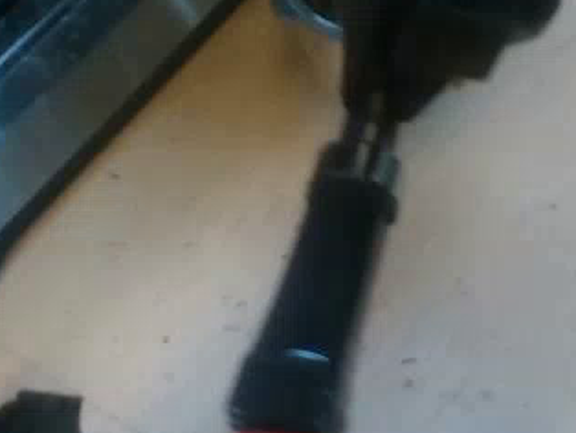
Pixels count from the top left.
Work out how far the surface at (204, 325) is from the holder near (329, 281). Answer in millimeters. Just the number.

95

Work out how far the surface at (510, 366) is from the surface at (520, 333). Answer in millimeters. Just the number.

12

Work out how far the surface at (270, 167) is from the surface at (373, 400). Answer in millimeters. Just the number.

90

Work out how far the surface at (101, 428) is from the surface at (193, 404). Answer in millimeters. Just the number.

28

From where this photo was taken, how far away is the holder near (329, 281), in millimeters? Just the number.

271

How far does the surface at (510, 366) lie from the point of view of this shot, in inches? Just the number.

13.4

